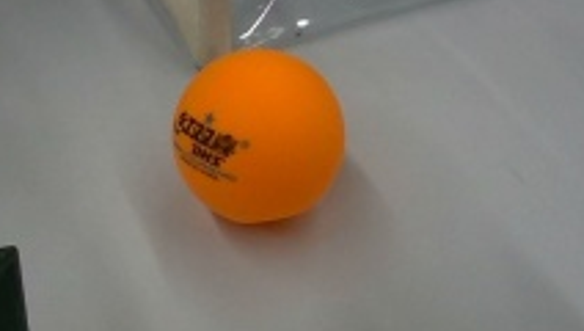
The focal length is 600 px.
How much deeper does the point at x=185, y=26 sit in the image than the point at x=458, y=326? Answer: ~0.058m
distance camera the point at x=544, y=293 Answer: ~0.142m
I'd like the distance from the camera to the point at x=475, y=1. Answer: ~0.215m
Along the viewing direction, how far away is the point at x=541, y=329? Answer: ~0.136m
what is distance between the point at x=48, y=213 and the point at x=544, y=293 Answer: ~0.124m
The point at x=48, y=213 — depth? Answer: ~0.151m
